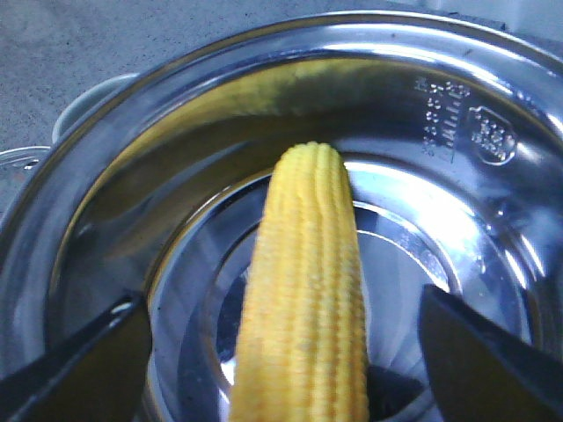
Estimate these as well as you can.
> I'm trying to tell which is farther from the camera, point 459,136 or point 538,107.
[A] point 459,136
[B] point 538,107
A
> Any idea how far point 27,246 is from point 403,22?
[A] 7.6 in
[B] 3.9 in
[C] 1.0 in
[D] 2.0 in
A
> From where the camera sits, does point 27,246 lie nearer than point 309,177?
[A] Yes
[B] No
A
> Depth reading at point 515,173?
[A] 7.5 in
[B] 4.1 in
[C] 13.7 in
A
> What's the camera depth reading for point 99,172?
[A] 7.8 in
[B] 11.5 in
A
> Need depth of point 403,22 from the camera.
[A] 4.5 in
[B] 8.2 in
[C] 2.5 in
B
